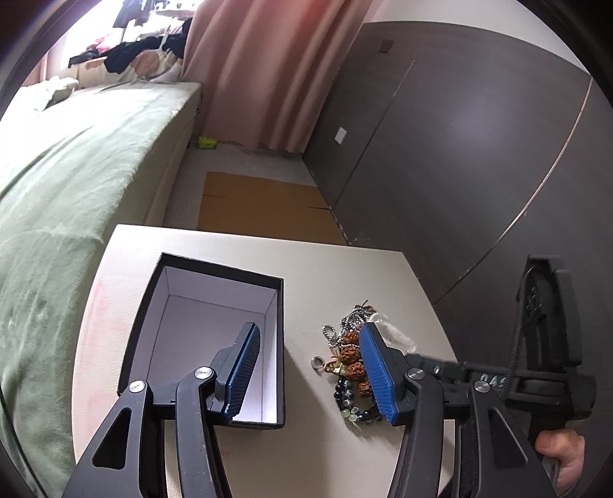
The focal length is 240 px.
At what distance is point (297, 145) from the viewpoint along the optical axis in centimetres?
147.7

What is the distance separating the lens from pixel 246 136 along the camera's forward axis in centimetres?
131.8

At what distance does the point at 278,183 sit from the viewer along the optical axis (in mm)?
1270

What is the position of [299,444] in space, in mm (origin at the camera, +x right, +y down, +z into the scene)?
(-8, 146, 152)

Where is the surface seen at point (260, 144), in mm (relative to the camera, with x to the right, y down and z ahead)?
(-323, -818, 1422)

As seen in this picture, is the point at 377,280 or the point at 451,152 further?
the point at 451,152

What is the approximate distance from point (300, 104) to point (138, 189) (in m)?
1.287

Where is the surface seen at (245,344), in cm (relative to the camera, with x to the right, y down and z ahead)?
(-2.8, 3.4, 9.7)

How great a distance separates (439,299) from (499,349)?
255mm

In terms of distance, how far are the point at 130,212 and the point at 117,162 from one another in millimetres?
106

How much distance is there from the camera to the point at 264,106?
1.167 m

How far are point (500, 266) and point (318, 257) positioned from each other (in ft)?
1.683

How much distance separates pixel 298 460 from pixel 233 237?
9.73 inches

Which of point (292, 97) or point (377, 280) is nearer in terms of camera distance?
point (377, 280)

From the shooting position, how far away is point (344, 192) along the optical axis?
3.742 ft

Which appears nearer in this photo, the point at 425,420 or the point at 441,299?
the point at 425,420

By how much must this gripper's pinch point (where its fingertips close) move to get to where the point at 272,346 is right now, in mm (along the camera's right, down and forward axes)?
(-26, 24, 35)

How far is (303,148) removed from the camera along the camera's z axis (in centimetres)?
153.0

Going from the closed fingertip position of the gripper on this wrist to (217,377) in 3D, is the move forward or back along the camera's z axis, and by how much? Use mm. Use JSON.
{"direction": "back", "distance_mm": 58}

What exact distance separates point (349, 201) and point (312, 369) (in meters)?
0.996

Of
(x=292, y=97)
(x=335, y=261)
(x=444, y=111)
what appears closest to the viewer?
(x=335, y=261)

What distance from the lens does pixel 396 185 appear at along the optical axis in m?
0.823

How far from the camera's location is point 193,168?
3.628 feet

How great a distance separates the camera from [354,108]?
1.037 metres

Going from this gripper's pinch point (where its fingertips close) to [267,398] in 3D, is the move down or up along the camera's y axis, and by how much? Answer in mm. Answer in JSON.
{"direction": "down", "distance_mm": 61}

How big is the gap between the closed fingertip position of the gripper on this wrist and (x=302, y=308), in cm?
11.8

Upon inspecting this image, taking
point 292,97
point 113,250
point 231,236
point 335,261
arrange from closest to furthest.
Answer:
point 113,250, point 231,236, point 335,261, point 292,97
